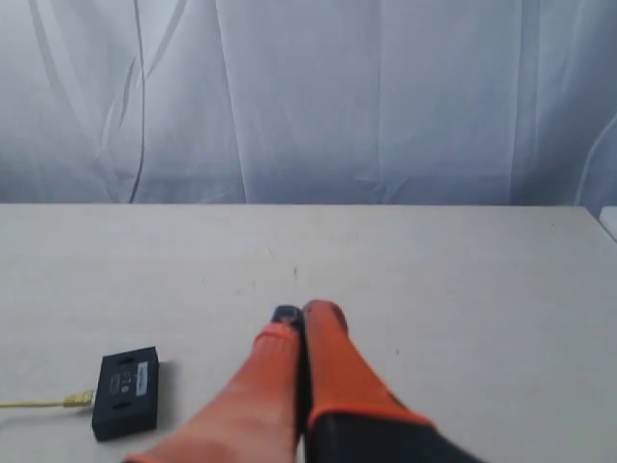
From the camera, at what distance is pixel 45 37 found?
76.3cm

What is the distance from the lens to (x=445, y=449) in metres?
0.07

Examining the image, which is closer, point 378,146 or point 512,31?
point 512,31

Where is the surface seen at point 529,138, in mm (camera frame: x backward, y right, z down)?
(-757, 349, -148)

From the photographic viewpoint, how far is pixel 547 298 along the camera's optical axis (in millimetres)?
576

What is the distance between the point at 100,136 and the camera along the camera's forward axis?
0.85 m

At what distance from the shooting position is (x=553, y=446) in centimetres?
42.0

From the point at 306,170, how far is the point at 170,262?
0.30 meters

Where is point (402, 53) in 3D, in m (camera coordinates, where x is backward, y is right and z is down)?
(-0.705, 0.140, -0.265)

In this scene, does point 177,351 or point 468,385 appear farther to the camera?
point 177,351

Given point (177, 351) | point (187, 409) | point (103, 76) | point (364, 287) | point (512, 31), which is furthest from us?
point (103, 76)

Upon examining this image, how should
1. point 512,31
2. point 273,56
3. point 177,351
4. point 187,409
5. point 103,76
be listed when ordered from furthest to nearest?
1. point 103,76
2. point 273,56
3. point 512,31
4. point 177,351
5. point 187,409

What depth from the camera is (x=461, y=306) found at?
571 millimetres

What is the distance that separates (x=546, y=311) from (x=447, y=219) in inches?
8.53

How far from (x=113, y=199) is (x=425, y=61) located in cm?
62.2

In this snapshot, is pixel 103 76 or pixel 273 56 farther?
pixel 103 76

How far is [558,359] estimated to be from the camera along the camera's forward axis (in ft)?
1.64

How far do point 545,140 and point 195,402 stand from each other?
64.1 centimetres

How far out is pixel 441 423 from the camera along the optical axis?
44.3 centimetres

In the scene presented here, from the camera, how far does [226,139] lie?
0.82m

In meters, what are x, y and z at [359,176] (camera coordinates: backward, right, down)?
(-0.833, 0.090, -0.096)

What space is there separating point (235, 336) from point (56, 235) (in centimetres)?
38.2

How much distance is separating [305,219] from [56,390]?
405 millimetres
